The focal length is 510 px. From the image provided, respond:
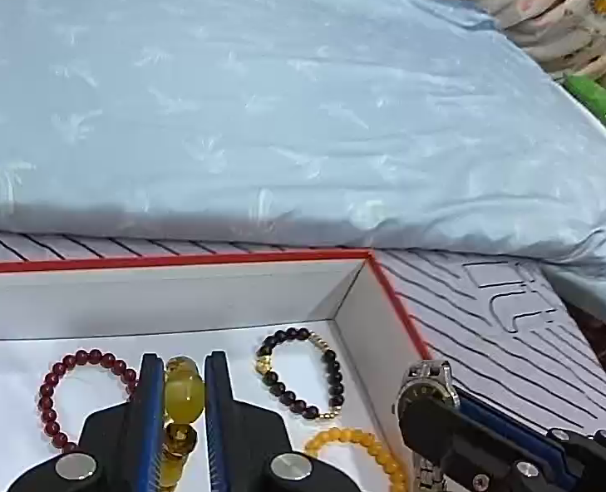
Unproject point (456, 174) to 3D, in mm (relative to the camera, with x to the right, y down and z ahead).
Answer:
(157, -70, 498)

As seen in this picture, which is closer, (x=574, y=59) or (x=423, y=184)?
(x=423, y=184)

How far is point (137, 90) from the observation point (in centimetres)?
41.8

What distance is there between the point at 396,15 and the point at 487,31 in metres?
0.314

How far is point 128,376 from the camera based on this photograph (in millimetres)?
259

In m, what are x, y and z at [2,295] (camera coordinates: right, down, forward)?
(-0.150, 0.026, 0.225)

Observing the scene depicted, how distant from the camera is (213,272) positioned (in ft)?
0.886

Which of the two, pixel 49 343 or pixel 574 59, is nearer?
pixel 49 343

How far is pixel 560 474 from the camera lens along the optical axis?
0.423ft

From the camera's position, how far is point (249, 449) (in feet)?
0.276

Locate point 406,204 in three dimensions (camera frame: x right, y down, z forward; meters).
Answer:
(0.087, -0.033, 0.418)

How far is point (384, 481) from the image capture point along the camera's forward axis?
0.269 metres

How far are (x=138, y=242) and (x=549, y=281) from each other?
44.8cm

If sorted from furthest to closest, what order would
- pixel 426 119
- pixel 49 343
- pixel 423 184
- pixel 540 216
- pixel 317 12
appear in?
1. pixel 317 12
2. pixel 426 119
3. pixel 540 216
4. pixel 423 184
5. pixel 49 343

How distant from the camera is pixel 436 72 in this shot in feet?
2.403

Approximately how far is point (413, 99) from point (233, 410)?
1.902 feet

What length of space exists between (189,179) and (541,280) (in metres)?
0.363

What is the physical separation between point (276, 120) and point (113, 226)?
0.653 feet

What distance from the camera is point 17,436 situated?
214 mm

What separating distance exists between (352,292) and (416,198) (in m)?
0.143

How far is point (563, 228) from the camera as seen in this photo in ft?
1.648

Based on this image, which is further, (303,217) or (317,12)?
(317,12)

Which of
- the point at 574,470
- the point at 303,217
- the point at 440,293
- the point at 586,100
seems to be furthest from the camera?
the point at 586,100
